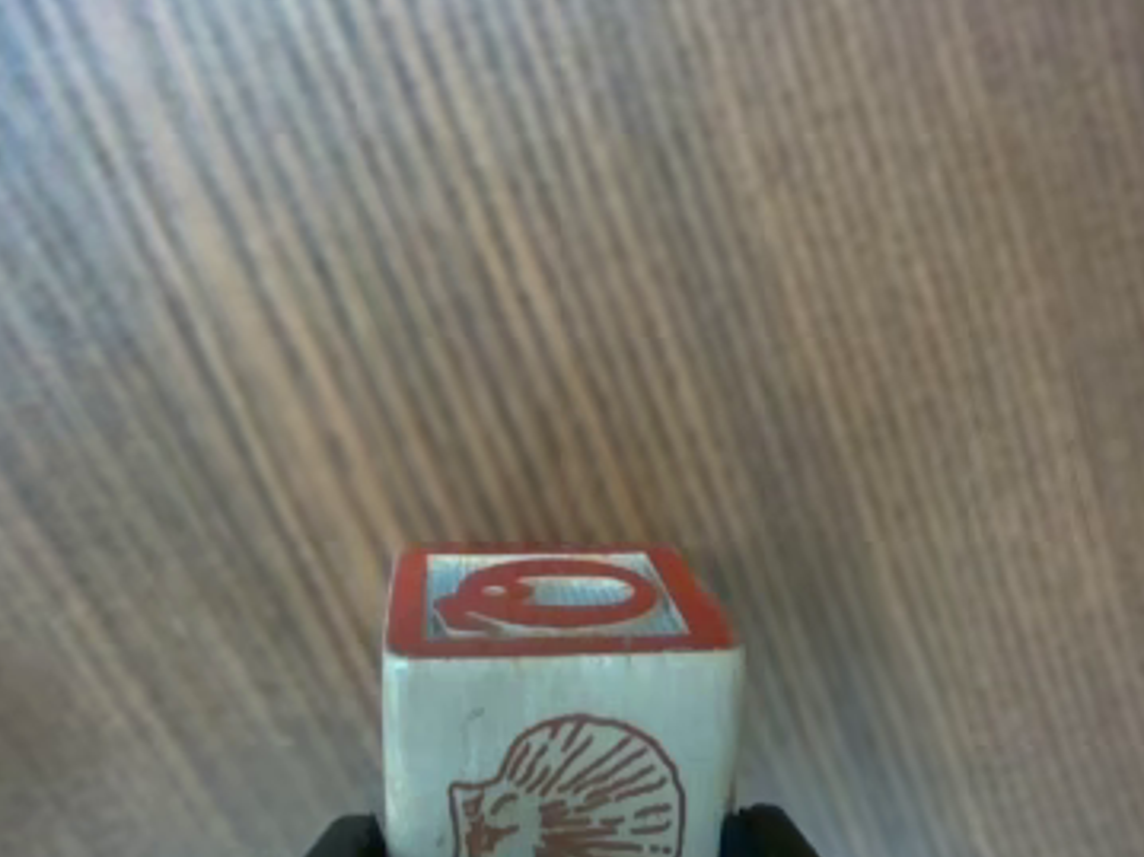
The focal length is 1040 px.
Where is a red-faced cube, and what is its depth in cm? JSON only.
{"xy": [565, 661], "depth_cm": 8.5}
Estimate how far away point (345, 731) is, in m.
0.116
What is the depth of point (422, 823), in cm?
8.7
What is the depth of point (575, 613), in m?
0.094
